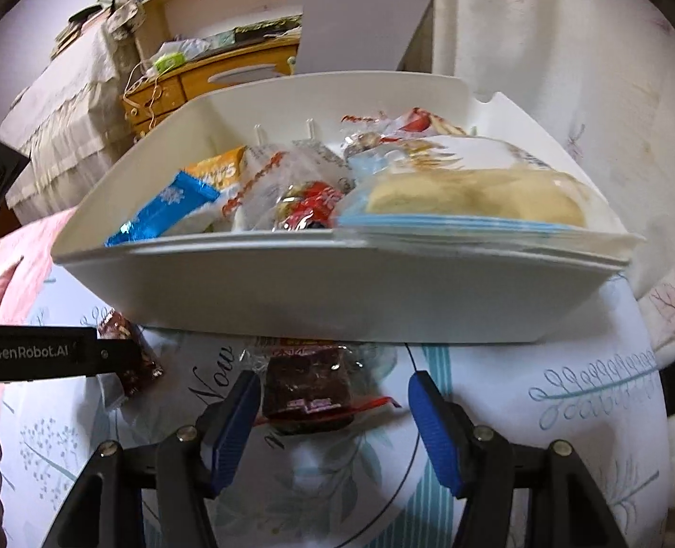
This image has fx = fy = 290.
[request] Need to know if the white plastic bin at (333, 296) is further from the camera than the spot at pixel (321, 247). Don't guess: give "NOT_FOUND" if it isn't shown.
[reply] Yep.
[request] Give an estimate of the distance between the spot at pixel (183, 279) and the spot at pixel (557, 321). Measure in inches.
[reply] 6.8 inches.
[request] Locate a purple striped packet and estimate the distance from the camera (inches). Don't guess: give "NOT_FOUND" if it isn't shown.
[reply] NOT_FOUND
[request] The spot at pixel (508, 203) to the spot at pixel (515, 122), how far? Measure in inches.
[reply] 6.0 inches.
